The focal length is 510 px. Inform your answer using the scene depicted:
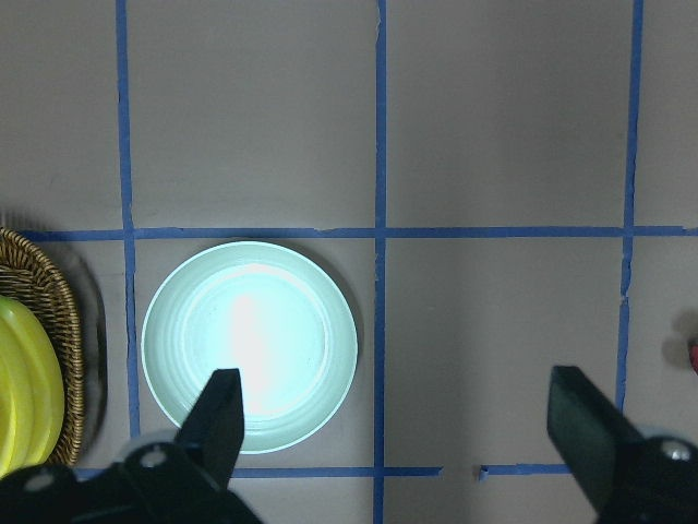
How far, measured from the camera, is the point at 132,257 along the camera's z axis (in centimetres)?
48.4

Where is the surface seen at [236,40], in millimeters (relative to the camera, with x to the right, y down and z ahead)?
(-112, -202, 470)

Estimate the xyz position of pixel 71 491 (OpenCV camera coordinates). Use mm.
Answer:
(-54, 43, 95)

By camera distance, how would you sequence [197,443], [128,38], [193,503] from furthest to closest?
[128,38] → [197,443] → [193,503]

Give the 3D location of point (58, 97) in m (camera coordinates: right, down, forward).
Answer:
(-0.278, -0.150, 0.471)

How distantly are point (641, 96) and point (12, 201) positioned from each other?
0.602 metres

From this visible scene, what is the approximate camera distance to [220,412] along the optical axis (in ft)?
0.409

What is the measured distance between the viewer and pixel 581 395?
0.418 ft

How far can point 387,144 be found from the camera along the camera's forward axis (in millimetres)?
481

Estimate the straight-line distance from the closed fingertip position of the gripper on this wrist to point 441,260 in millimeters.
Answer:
340

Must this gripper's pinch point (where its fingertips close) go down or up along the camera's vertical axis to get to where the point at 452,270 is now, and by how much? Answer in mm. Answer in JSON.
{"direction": "up", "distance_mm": 29}

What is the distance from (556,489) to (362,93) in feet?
1.427

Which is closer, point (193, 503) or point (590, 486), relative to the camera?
point (193, 503)

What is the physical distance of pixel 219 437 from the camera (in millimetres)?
123

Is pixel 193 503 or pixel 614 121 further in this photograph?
pixel 614 121

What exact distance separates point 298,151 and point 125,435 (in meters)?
0.323

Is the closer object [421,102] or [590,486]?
[590,486]

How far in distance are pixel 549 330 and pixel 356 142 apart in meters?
0.260

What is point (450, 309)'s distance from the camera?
494 mm

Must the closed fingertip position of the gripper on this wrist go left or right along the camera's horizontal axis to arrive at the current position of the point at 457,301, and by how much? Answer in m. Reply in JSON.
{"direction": "right", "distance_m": 0.085}

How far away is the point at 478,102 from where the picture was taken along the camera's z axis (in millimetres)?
479

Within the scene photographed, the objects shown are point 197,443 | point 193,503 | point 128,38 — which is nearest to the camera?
point 193,503

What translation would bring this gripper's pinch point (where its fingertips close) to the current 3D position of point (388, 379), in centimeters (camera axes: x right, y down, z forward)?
(1.9, 7.8, 33.9)

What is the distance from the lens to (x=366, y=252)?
1.601 feet

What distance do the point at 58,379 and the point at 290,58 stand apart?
0.361 meters

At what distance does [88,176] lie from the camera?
47.7cm

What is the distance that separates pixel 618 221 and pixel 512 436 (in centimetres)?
23.5
